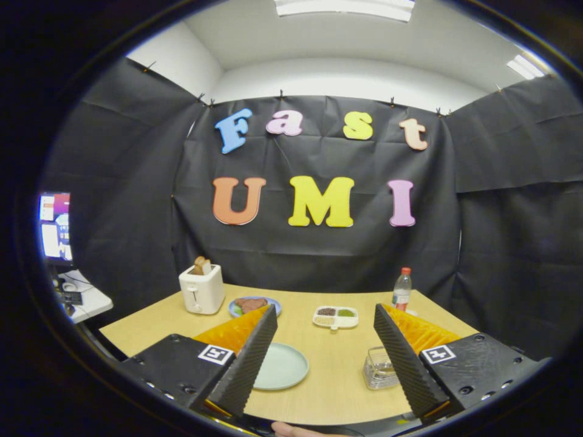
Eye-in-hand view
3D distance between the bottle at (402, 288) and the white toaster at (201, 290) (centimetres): 65.6
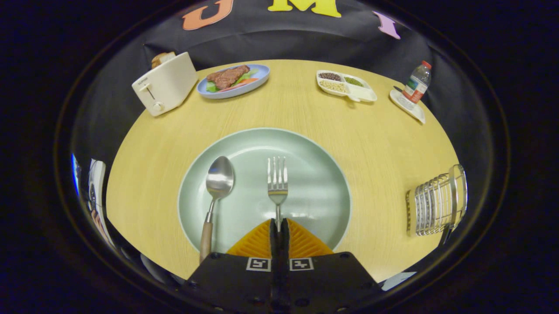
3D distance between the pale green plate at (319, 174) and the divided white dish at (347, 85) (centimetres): 30.2
